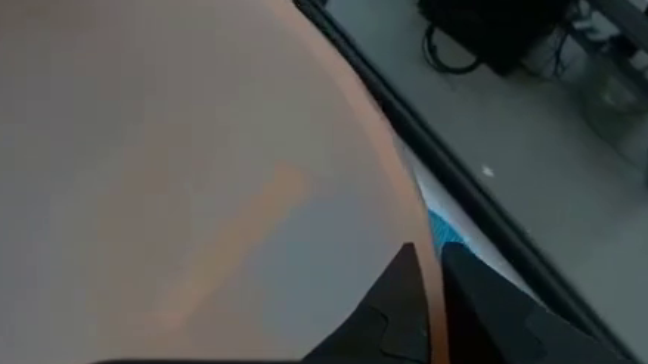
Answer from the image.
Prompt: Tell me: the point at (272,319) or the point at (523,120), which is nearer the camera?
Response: the point at (272,319)

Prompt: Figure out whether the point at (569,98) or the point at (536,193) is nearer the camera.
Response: the point at (536,193)

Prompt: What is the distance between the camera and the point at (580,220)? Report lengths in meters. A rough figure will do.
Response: 1.9 m

